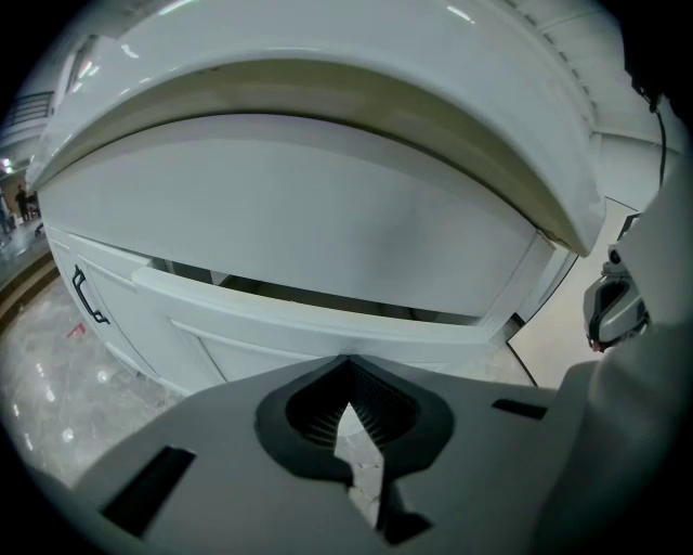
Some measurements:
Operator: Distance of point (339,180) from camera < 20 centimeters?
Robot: Yes.
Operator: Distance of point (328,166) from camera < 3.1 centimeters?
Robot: No.
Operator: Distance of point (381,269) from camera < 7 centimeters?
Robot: No.
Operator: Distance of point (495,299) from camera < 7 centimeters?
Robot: No.
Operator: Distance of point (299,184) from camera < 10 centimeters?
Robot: Yes.
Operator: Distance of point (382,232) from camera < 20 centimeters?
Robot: Yes.
